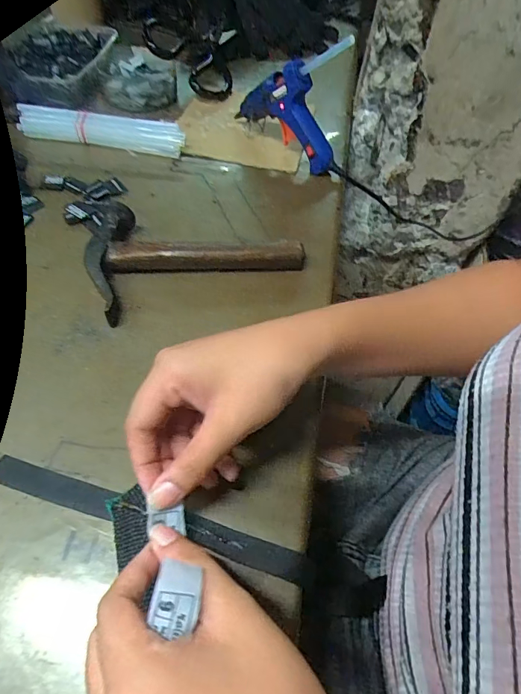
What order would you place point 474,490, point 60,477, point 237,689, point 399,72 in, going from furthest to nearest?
point 399,72 > point 60,477 > point 474,490 > point 237,689

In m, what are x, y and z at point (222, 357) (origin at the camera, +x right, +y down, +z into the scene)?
(-0.020, 0.005, 0.217)

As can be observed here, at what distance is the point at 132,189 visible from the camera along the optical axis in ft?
1.450

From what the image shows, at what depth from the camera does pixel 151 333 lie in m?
0.332

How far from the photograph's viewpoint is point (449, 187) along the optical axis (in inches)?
20.05

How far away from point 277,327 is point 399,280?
477mm

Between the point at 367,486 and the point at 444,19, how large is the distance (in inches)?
17.54

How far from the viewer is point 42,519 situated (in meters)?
0.249

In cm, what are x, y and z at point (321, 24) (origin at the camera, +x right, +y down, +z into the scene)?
(11.3, -59.9, 77.4)

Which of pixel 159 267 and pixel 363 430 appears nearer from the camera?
pixel 159 267

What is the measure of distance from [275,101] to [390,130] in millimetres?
152

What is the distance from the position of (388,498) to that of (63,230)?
40.0cm

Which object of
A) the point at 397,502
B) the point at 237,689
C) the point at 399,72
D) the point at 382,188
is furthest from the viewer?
the point at 382,188

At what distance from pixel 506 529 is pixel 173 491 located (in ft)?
0.489

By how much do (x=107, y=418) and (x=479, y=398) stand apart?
230 millimetres

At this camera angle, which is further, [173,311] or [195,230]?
[195,230]

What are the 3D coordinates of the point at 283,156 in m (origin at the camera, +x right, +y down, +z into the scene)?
(0.026, -0.222, 0.485)

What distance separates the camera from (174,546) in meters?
0.201

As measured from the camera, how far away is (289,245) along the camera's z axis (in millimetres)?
368

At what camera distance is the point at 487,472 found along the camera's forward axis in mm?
165

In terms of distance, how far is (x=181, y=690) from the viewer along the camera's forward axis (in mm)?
143

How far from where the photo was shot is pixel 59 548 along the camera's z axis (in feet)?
0.788

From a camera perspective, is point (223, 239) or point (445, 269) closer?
point (223, 239)
